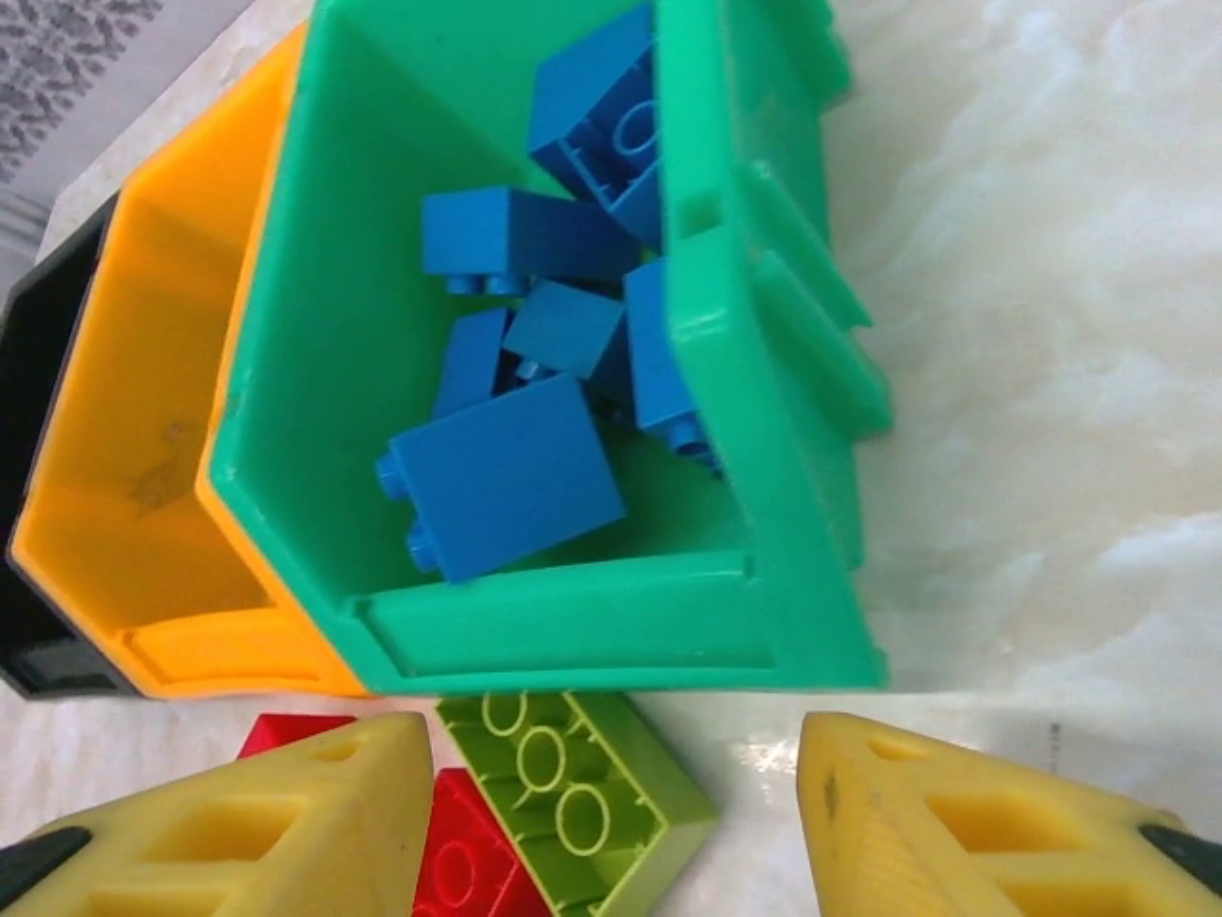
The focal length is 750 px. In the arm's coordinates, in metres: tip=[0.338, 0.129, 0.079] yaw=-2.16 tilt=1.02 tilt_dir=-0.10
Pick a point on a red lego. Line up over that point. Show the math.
Red lego: at (472, 874)
Where the gripper would land: (834, 759)
Offset right in the image: about -0.075 m
Offset up in the image: about -0.021 m
Image right, in the arm's axes = (cos(yaw), sin(yaw)) = (cos(-2.16), sin(-2.16)) = (-0.556, -0.831)
Image up, in the arm's axes = (-sin(yaw), cos(yaw)) = (0.831, -0.556)
Move = offset right * image right + offset up * image up = -0.075 * (-0.556, -0.831) + (-0.021) * (0.831, -0.556) = (0.024, 0.074) m
New position = tip + move = (0.338, 0.129) + (0.024, 0.074) = (0.362, 0.203) m
Length of the move = sqrt(0.024^2 + 0.074^2) = 0.078 m
Lined up before the move (within 0.02 m)? 0.078 >= 0.02, so no
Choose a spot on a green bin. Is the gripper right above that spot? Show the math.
Green bin: at (718, 587)
Where the gripper would land: (834, 759)
Offset right in the image: about 0.002 m
Offset up in the image: about 0.026 m
Image right, in the arm's axes = (cos(yaw), sin(yaw)) = (cos(-2.16), sin(-2.16)) = (-0.556, -0.831)
Image up, in the arm's axes = (-sin(yaw), cos(yaw)) = (0.831, -0.556)
Move = offset right * image right + offset up * image up = 0.002 * (-0.556, -0.831) + 0.026 * (0.831, -0.556) = (0.020, -0.016) m
New position = tip + move = (0.338, 0.129) + (0.020, -0.016) = (0.358, 0.113) m
Length of the move = sqrt(0.020^2 + (-0.016)^2) = 0.026 m
Lined up (within 0.02 m)? 0.026 >= 0.02, so no
